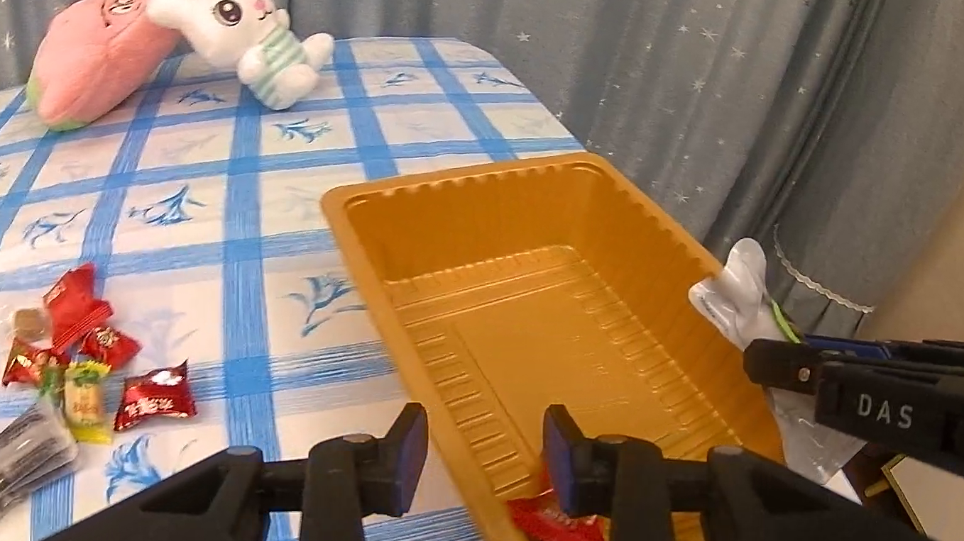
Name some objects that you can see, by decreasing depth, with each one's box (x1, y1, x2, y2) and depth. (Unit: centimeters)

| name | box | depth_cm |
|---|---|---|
| red candy wrapper | [43, 263, 113, 351] | 24.9 |
| red candy wrapper | [80, 325, 141, 369] | 24.2 |
| red candy wrapper | [114, 362, 197, 432] | 23.5 |
| clear plastic bag | [689, 239, 864, 484] | 21.6 |

